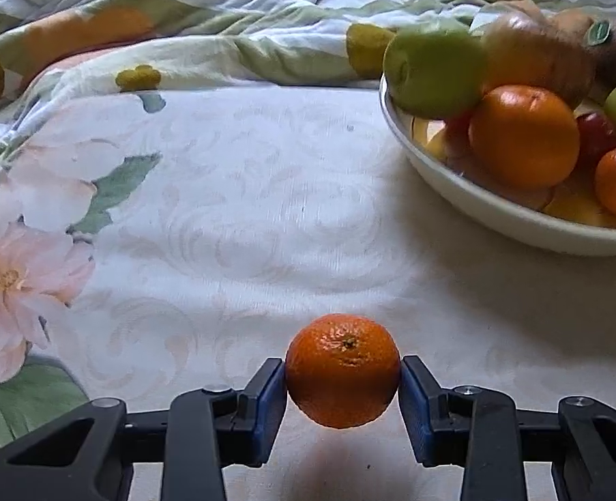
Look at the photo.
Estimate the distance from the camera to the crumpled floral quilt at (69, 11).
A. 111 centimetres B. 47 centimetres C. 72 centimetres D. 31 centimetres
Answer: C
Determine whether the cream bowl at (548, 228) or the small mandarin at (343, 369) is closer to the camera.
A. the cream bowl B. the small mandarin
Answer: B
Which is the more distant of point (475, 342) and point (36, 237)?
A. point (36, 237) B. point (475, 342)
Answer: A
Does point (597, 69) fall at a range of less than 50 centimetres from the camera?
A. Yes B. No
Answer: A
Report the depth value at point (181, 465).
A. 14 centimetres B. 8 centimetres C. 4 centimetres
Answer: B
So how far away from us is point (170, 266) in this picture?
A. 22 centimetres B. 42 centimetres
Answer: A
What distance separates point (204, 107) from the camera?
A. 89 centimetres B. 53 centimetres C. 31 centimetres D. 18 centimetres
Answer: C
